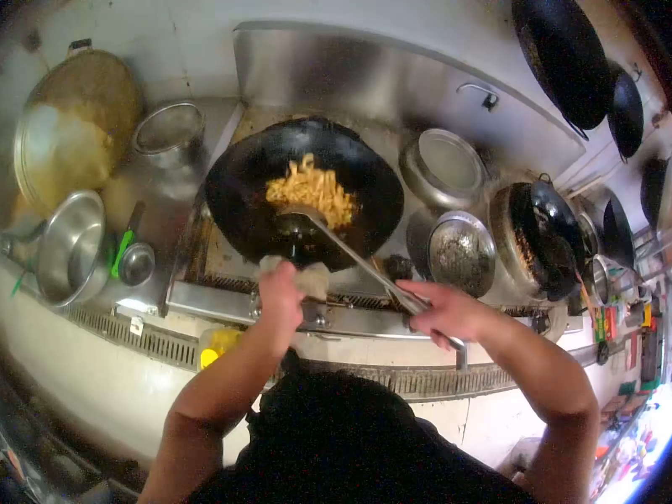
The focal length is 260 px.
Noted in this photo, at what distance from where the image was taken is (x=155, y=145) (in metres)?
0.682

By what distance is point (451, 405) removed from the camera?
1.299m

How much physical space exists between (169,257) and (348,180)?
1.897 ft

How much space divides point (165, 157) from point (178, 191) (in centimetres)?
14.3

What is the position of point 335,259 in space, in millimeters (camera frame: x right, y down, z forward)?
(-2, 19, 661)

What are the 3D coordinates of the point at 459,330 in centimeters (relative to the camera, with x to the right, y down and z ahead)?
(16.9, 10.6, 31.2)

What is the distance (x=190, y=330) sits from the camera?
47.92 inches

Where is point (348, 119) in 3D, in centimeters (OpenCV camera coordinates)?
(5.8, -57.5, 101.7)

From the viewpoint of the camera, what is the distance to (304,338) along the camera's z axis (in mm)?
1370

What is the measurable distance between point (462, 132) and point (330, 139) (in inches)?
22.59

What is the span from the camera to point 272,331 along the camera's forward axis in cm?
35.5

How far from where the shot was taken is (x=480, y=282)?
0.771 m

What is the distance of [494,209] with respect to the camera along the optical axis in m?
0.907

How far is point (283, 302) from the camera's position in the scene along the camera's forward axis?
37.9 centimetres

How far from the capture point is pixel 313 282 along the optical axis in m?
0.429

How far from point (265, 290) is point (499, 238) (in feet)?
2.959

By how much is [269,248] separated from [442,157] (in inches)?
27.38
